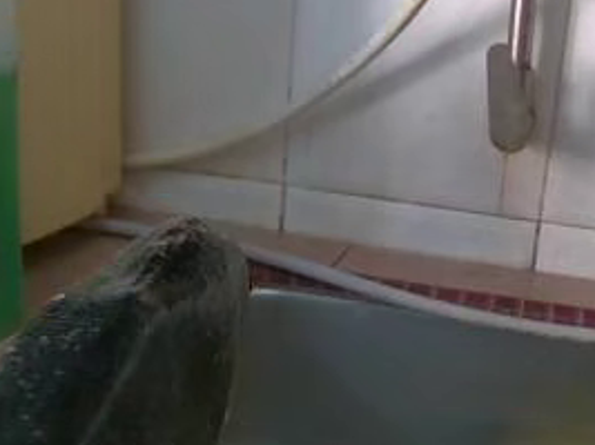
Behind pixel x=150, y=277, at a greater camera distance, sits pixel x=237, y=170, by 23.8 in.
From the viewpoint of this photo, pixel x=535, y=67 is 23.7 in away.
From the lens, pixel x=56, y=343 is about 2.9 in away.
Of pixel x=230, y=16 and pixel x=7, y=183, the one sitting further away is pixel x=230, y=16.
In camera coordinates, pixel x=139, y=203 has a depth of 28.1 in.
